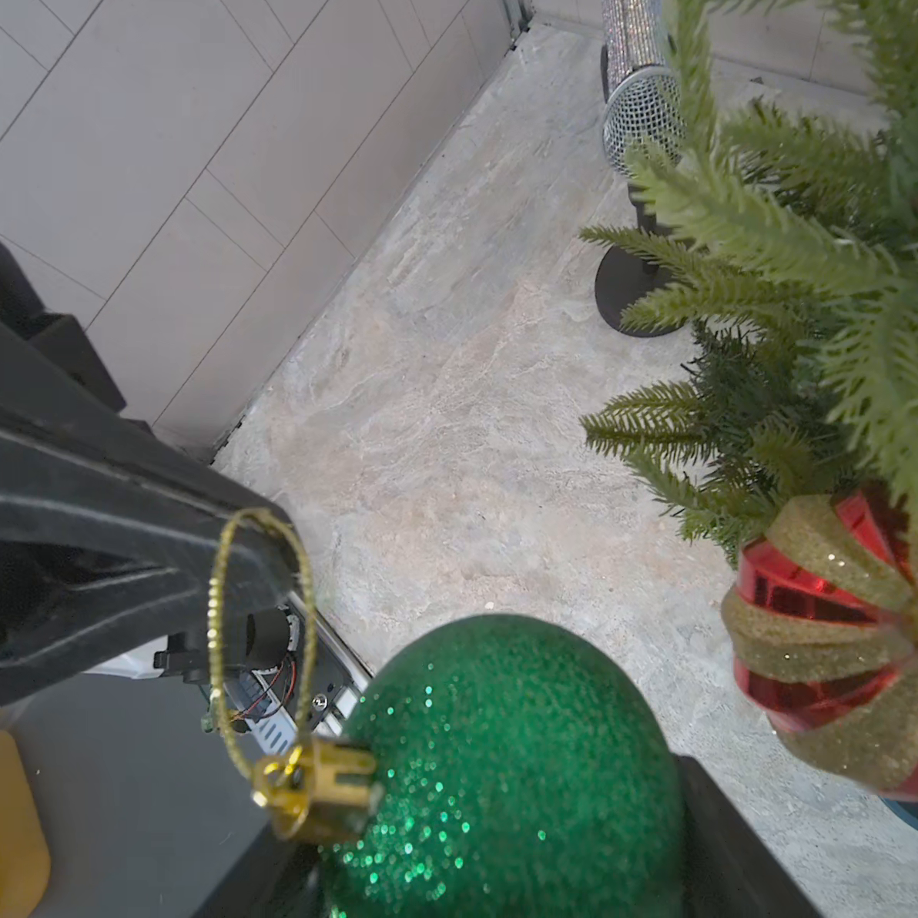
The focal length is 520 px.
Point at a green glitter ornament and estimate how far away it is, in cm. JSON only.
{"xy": [528, 816], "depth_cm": 6.4}
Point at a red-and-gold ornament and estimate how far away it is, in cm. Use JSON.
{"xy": [908, 688], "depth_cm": 11.0}
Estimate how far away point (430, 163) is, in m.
0.709
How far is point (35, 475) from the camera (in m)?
0.086
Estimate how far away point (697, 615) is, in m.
0.445
